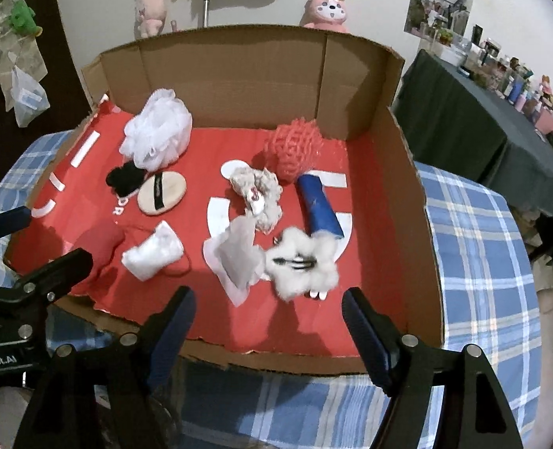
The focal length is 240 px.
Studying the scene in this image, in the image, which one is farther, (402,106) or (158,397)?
(402,106)

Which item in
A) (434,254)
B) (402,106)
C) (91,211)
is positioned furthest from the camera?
(402,106)

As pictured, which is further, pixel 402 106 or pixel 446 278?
pixel 402 106

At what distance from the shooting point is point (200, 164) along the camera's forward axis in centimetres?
25.9

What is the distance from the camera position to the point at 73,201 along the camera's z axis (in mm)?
201

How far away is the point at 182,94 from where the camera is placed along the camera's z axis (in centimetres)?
25.6

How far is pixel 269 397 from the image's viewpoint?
0.138 meters

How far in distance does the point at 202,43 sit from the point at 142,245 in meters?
0.216

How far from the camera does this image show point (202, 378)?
14.2 cm

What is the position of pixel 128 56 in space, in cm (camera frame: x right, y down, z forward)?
(-17.8, -20.6, 20.2)

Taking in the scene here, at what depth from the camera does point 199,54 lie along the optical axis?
212mm

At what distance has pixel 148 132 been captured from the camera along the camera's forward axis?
0.212m

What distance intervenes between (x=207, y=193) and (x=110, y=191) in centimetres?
12.4

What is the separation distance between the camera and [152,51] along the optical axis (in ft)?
0.661

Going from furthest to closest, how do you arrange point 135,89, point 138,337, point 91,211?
point 135,89
point 91,211
point 138,337

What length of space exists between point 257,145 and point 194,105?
98 mm

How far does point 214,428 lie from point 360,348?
128mm

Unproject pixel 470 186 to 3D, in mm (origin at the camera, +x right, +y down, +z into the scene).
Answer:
(290, -57, 274)

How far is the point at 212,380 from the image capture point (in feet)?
0.465

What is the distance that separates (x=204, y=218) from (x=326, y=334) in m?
0.146

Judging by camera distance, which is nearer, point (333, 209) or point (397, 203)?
point (397, 203)

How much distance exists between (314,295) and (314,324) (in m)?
0.022

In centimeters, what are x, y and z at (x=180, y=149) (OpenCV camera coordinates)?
(-10.5, -8.3, 24.6)
